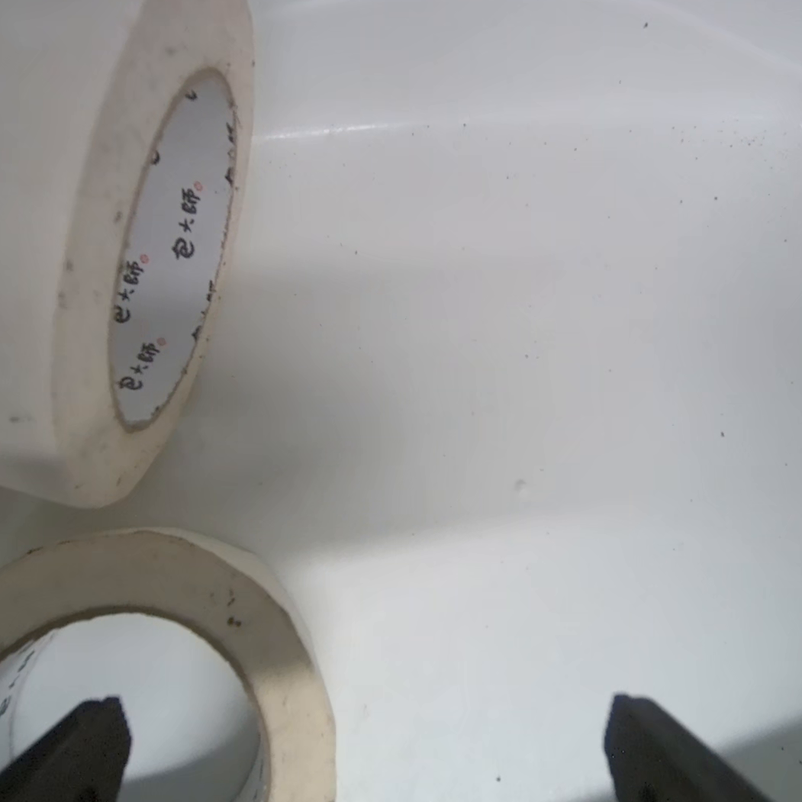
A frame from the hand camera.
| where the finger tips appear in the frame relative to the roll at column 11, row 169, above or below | below |
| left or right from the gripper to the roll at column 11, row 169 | left |
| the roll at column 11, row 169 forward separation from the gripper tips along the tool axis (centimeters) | 1.4 |
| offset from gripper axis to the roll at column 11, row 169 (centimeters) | 4.6 to the left, then 8.6 up |
